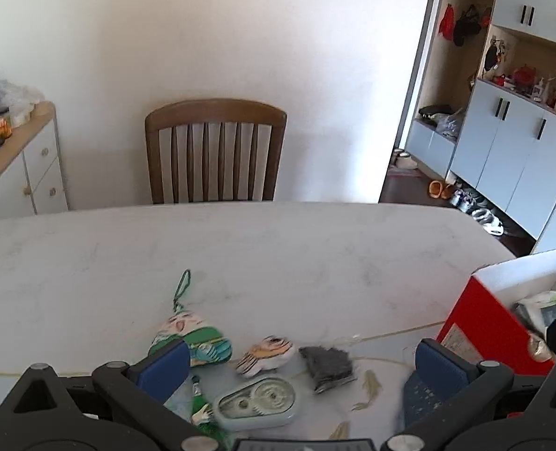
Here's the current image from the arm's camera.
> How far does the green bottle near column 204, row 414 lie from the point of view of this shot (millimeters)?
About 263 millimeters.
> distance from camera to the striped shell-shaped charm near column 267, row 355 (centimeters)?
About 30.0 centimeters.
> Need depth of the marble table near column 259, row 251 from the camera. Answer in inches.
About 19.1 inches.
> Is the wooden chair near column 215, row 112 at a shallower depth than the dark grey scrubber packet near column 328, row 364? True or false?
False.
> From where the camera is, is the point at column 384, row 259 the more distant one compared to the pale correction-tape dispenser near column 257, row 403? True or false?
True.
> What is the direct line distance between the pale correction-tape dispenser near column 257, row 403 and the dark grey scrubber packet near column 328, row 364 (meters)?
About 0.082 meters.
